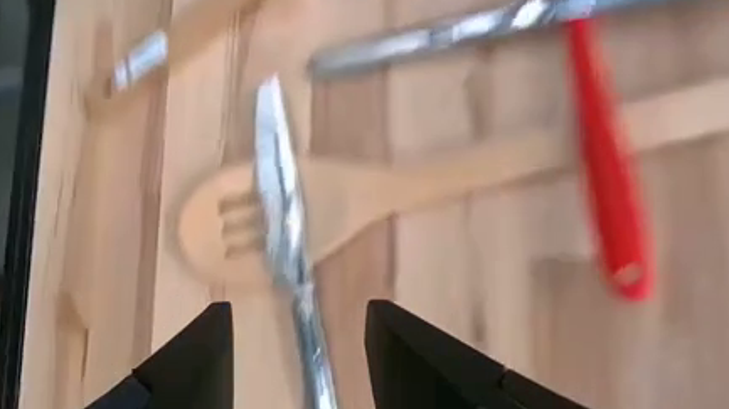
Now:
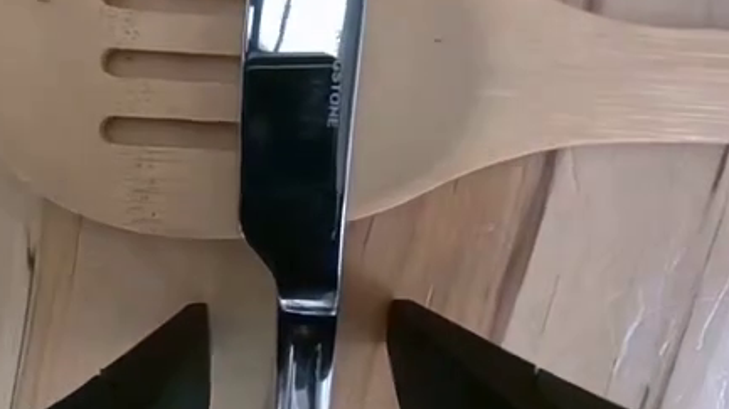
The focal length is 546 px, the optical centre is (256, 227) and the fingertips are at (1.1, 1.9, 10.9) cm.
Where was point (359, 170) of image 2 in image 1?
[310, 244]
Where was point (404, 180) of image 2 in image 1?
[327, 243]
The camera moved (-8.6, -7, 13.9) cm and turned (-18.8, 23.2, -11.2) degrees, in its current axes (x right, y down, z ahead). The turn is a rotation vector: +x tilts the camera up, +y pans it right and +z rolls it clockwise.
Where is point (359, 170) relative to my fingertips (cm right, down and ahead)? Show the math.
Match in image 1: (310, 244)
Lens distortion: small
Corrected for the turn = (310, 244) rotated by (18.8, -23.2, 11.2) degrees = (94, 43)
Parallax in x = 94 - 359 = -265 px
Pixels from centre = 94 - 256 = -162 px
Depth = (focal length * move right - pixels from centre * move ahead) / parallax = (546 * (-8.6) - (-162) * 13.9) / (-265) = (-4695.6 - (-2251.8)) / (-265) = -2443.8 / (-265) = 9.2 cm
Right of the camera = (x - centre x) * depth / focal length = (359 - 256) * 9.2 / 546 = 1.7 cm
Down from the camera = (y - centre y) * depth / focal length = (170 - 227) * 9.2 / 546 = -1.0 cm
Offset = (right, down, depth) - fingertips = (1.7, -1.0, 9.2) - (1.1, 1.9, 10.9) = (0.6, -2.9, -1.7) cm
If I closed now, would that point be between the fingertips? no
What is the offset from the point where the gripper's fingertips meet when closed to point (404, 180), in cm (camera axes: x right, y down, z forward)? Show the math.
Match in image 1: (327, 243)
Lens distortion: small
Corrected for the turn = (327, 243) rotated by (18.8, -23.2, 11.2) degrees = (113, 47)
Parallax in x = 113 - 404 = -291 px
Pixels from centre = 113 - 256 = -143 px
Depth = (focal length * move right - pixels from centre * move ahead) / parallax = (546 * (-8.6) - (-143) * 13.9) / (-291) = (-4695.6 - (-1987.7)) / (-291) = -2707.9 / (-291) = 9.3 cm
Right of the camera = (x - centre x) * depth / focal length = (404 - 256) * 9.3 / 546 = 2.5 cm
Down from the camera = (y - centre y) * depth / focal length = (180 - 227) * 9.3 / 546 = -0.8 cm
Offset = (right, down, depth) - fingertips = (2.5, -0.8, 9.3) - (1.1, 1.9, 10.9) = (1.4, -2.7, -1.6) cm
If I closed now, would that point be between the fingertips? no
